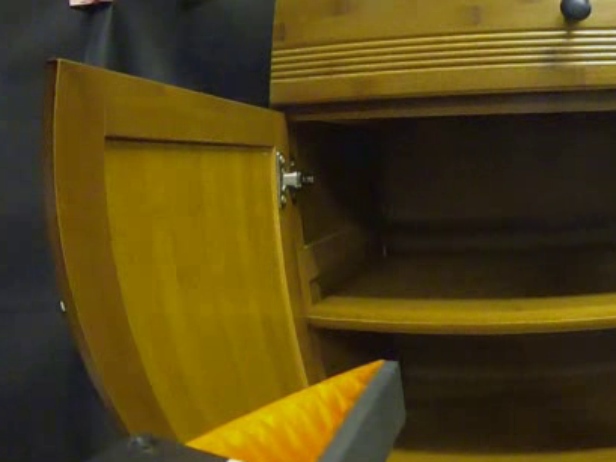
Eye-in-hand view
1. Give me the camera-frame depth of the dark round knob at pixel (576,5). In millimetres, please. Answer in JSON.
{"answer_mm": 300}
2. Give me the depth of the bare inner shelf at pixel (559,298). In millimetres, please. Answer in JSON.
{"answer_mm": 433}
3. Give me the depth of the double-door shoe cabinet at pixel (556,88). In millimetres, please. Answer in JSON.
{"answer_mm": 337}
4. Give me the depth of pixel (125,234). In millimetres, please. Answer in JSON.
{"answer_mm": 246}
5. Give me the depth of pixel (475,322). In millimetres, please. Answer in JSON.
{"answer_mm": 413}
